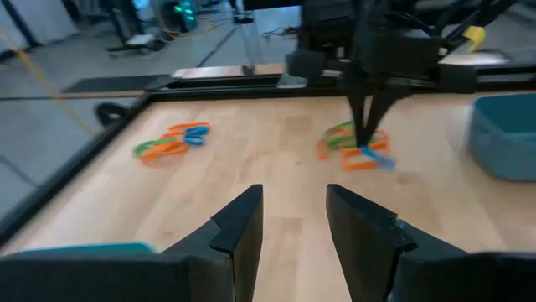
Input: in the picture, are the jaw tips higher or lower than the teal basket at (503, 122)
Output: lower
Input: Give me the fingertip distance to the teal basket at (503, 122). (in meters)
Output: about 0.378 meters
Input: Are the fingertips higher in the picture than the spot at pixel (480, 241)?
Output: yes
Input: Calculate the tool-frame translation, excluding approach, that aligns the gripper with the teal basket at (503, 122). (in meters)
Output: 0.289 meters right, 0.024 meters down
